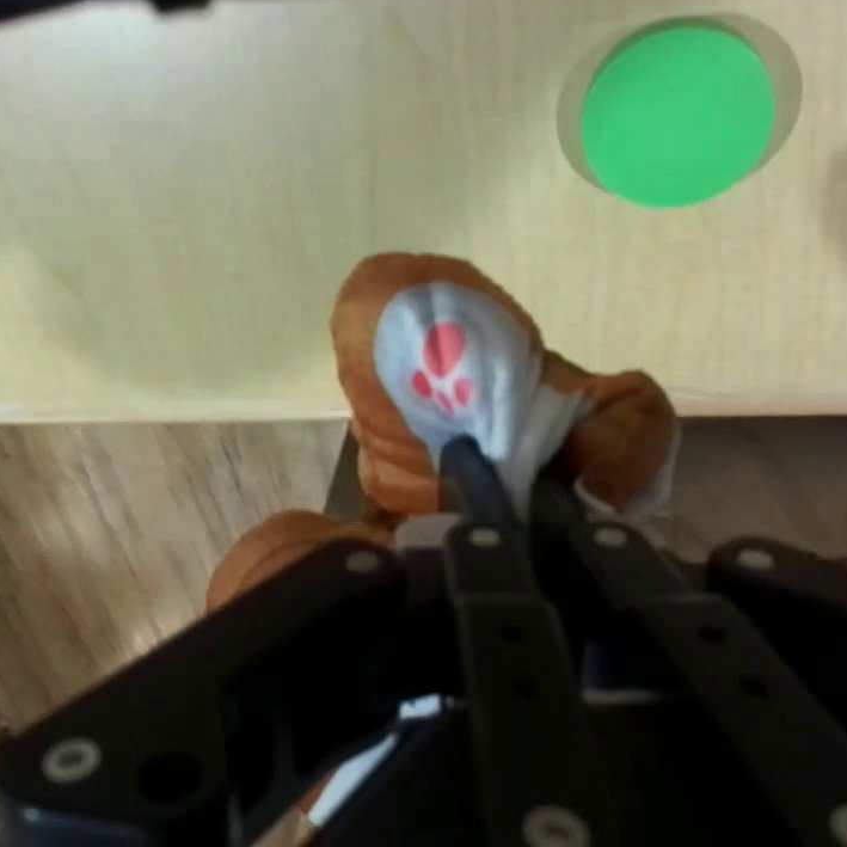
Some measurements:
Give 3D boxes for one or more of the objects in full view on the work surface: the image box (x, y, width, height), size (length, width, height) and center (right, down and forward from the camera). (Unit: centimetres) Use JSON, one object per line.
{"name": "green round disc", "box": [582, 25, 193, 183], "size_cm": [6.7, 6.3, 1.8], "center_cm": [9.8, -12.0, 35.3]}

